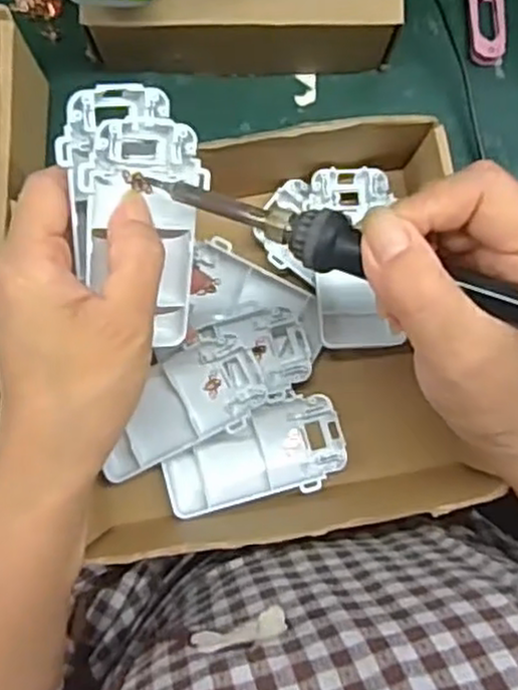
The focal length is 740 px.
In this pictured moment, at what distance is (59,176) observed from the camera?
0.970ft

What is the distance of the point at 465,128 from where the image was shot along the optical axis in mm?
424

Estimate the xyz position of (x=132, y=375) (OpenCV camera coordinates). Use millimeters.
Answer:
(-49, 12, 287)

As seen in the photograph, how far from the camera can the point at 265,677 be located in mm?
293

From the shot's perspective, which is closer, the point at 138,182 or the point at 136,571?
the point at 138,182

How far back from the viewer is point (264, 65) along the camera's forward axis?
0.416 meters

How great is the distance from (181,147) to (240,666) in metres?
0.210

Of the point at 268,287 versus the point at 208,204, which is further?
the point at 268,287

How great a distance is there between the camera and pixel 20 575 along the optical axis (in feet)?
0.979

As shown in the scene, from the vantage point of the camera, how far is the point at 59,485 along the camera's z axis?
0.286 metres

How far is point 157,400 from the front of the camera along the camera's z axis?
38.0 centimetres

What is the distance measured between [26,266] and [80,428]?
0.065 metres

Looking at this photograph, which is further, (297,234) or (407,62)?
(407,62)

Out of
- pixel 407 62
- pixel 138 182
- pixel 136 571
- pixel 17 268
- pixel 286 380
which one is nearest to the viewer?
pixel 17 268

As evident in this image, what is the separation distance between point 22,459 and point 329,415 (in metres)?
0.175

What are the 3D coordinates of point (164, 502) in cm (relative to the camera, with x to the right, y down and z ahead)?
(-5.0, 8.3, 39.1)

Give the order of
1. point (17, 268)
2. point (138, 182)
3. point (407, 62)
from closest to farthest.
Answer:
point (17, 268) < point (138, 182) < point (407, 62)

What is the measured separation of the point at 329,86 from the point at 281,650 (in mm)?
300

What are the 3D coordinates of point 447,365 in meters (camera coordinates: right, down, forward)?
(0.065, 0.007, 0.257)

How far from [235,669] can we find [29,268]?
177 mm

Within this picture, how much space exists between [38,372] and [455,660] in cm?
19.0

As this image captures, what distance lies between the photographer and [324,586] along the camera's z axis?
35.5cm

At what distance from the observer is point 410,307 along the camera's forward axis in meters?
0.246
